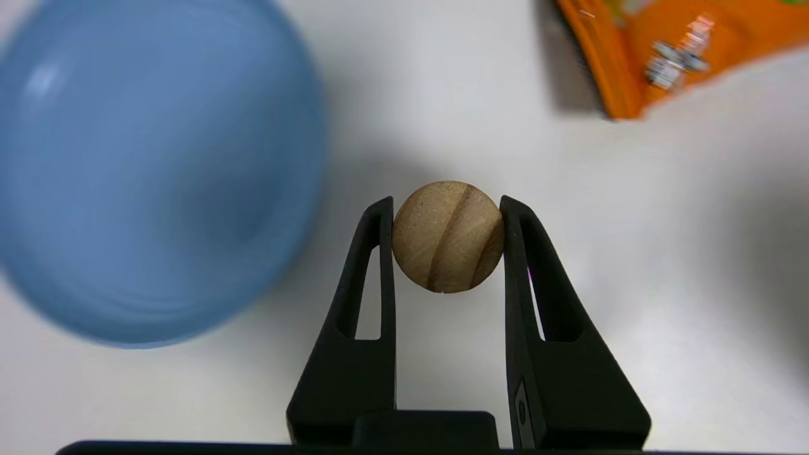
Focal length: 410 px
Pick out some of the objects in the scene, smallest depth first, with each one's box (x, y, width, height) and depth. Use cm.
1. orange snack bag: [554, 0, 255, 119], 16.9 cm
2. blue plate: [0, 0, 325, 348], 23.8 cm

